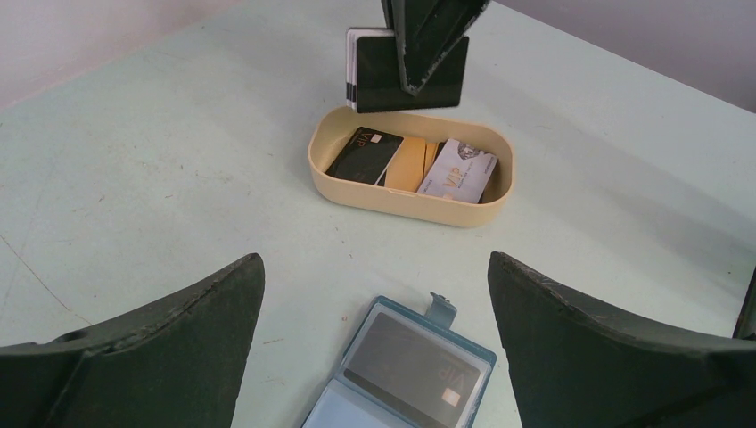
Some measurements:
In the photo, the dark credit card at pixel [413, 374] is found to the right of the gripper.
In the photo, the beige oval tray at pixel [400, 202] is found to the right of the gripper.
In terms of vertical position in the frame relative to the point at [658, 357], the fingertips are further up.
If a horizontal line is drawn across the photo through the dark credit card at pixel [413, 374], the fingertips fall above it.
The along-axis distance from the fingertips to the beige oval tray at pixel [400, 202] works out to 0.142 m.
